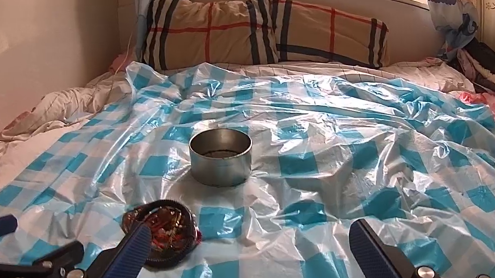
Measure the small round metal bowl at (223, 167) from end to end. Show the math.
True span ~ 8.9 cm
Opposite edges: (190, 157), (251, 157)
Span in the image = 251 - 190 = 61 px
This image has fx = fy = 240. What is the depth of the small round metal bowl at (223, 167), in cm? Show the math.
Depth = focal length * true span / span in the image = 240 * 8.9 / 61 = 35.0 cm
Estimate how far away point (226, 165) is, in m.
0.340
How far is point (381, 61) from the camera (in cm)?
102.5
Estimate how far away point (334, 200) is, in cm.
30.8
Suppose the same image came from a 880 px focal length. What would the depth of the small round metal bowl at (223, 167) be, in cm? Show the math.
Depth = focal length * true span / span in the image = 880 * 8.9 / 61 = 128.4 cm
